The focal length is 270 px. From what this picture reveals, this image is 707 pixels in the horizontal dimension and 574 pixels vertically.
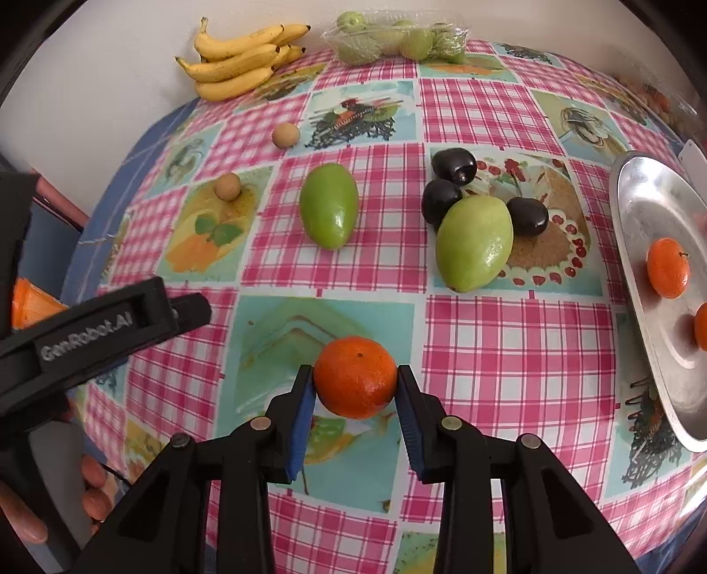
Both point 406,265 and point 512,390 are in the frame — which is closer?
point 512,390

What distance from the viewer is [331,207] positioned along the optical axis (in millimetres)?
144

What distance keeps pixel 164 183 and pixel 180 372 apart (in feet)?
0.886

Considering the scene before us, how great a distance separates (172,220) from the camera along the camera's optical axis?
9.24 inches

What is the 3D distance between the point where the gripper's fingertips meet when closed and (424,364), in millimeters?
36

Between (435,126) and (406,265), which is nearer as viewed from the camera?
(406,265)

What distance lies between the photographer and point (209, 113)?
0.326 metres

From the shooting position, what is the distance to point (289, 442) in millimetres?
69

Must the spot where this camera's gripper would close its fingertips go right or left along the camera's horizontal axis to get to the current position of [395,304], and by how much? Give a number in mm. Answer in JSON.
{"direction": "right", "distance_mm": 22}

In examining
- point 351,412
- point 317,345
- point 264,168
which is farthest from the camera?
point 264,168

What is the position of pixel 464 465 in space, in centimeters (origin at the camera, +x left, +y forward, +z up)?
(-2.9, 5.7, -4.2)

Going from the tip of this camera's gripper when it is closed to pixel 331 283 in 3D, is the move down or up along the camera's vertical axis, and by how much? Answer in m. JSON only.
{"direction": "up", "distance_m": 0.049}

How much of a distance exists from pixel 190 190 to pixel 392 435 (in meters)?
0.301

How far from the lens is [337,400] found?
107 millimetres

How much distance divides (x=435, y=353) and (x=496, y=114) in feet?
0.719

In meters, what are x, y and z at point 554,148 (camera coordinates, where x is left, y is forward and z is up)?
(-0.169, 0.150, 0.129)

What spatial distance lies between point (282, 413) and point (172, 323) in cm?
4.7

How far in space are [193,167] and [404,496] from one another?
1.241ft

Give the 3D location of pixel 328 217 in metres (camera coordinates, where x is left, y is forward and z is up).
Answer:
(0.013, 0.145, 0.048)

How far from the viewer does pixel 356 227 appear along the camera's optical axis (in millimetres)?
169

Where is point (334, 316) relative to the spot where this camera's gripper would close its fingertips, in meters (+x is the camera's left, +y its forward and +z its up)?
(0.011, 0.024, 0.029)

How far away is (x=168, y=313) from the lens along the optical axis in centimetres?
7.3

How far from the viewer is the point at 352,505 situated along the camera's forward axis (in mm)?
114

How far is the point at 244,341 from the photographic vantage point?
0.162 m

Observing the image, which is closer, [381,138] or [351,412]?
[351,412]

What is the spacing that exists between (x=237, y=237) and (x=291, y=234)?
0.050 meters

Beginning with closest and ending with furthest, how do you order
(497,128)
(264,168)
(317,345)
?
(317,345), (497,128), (264,168)
